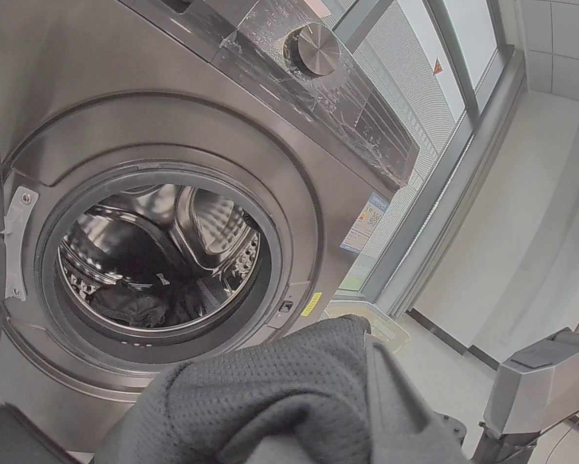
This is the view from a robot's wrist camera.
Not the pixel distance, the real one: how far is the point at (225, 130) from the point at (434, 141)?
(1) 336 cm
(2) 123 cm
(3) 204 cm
(3) 204 cm
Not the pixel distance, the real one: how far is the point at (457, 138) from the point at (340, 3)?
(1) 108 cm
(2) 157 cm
(2) 157 cm
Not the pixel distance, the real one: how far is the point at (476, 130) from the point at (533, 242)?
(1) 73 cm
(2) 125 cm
(2) 125 cm
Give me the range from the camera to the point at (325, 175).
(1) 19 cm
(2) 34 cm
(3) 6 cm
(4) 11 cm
(2) 34 cm
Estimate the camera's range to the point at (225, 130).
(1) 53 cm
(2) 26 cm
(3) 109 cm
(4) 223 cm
(2) 26 cm
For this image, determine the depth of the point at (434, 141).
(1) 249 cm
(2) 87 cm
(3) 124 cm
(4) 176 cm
(4) 176 cm
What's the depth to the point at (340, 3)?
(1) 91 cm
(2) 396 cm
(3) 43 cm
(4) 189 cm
(1) 91 cm
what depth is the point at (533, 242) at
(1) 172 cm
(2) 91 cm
(1) 172 cm
